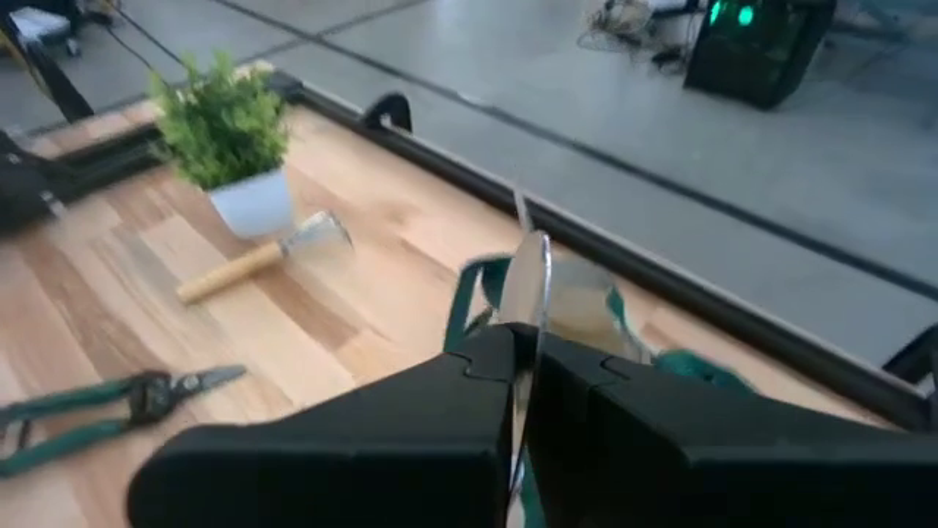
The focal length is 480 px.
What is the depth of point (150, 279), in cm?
43.7
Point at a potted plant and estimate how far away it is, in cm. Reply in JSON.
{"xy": [223, 129], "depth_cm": 38.6}
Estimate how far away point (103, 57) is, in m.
2.805
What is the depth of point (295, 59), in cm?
285.6
